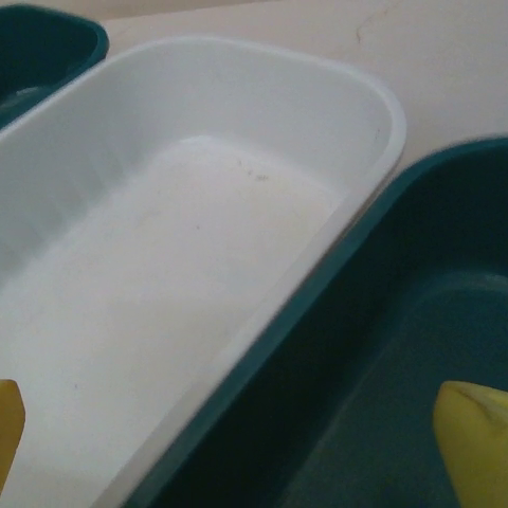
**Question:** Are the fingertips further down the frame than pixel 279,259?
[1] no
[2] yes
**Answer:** [2]

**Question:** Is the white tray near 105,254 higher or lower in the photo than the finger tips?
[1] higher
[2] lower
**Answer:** [1]

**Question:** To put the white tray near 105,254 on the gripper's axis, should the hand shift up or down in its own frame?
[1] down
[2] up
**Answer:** [1]

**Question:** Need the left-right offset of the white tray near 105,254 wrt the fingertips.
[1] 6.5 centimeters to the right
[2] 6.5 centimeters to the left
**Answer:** [2]

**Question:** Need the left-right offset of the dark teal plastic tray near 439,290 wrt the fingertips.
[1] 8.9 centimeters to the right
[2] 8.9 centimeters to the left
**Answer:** [1]

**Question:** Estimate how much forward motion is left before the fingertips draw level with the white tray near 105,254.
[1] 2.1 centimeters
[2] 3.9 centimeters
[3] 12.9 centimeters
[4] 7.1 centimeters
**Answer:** [3]

